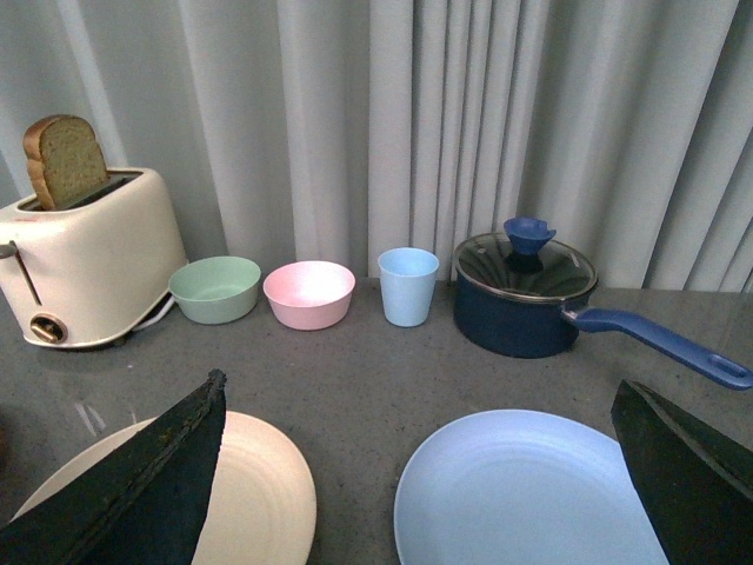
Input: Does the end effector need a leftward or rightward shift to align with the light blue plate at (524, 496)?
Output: Right.
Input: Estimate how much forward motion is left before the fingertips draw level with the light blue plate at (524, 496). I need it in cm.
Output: 16.9 centimetres.
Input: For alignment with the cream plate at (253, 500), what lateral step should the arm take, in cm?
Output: 10.5 centimetres to the left.
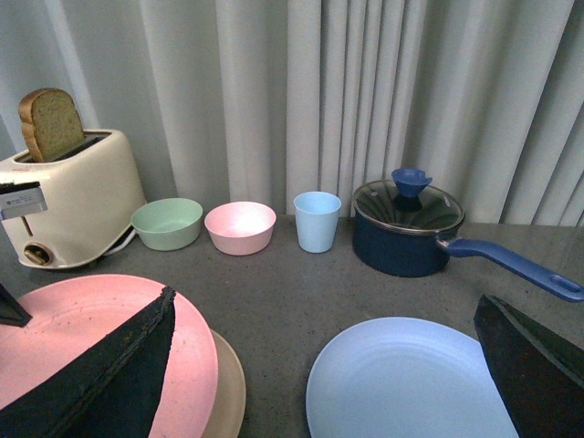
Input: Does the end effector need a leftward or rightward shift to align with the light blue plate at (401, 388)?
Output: Right.
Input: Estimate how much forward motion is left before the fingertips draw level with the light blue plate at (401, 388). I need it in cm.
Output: 16.4 centimetres.
